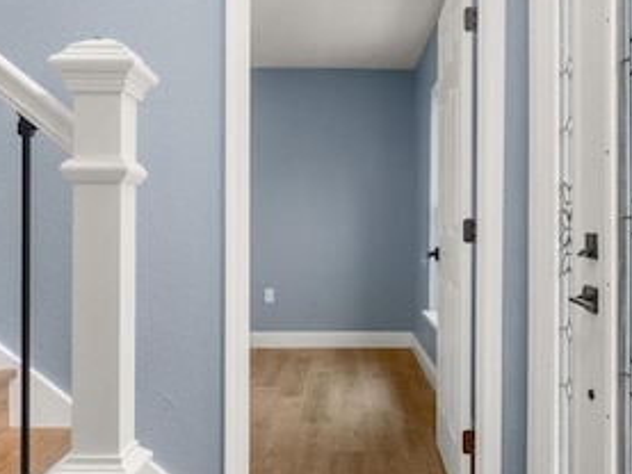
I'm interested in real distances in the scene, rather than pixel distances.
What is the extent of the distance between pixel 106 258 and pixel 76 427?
0.28 m

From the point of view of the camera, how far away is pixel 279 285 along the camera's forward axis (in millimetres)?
6707

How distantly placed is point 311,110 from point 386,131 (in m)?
0.67

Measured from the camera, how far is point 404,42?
5805 millimetres

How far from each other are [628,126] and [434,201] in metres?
4.10

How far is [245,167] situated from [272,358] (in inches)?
146

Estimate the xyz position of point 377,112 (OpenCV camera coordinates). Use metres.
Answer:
(0.54, -1.07, 6.65)

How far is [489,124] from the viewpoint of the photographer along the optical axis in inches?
98.9

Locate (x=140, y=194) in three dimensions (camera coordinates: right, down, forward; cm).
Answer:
(-55, -13, 249)

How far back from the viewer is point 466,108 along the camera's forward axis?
2.68 meters

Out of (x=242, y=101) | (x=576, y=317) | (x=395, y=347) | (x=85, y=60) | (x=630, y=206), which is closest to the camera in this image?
(x=85, y=60)

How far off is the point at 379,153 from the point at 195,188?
14.1ft

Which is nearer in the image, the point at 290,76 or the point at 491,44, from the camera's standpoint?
the point at 491,44

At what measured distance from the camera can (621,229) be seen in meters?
1.79

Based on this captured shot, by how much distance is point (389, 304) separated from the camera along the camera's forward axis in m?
6.64

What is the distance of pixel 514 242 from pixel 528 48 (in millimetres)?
631

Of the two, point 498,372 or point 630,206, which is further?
point 498,372

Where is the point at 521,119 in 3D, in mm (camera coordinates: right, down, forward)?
(672, -383, 2503)

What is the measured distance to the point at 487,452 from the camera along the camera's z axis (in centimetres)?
250

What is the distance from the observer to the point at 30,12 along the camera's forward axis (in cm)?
250

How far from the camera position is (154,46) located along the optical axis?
249 cm

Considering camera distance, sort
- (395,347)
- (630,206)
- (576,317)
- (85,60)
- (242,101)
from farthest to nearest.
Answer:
(395,347) → (242,101) → (576,317) → (630,206) → (85,60)
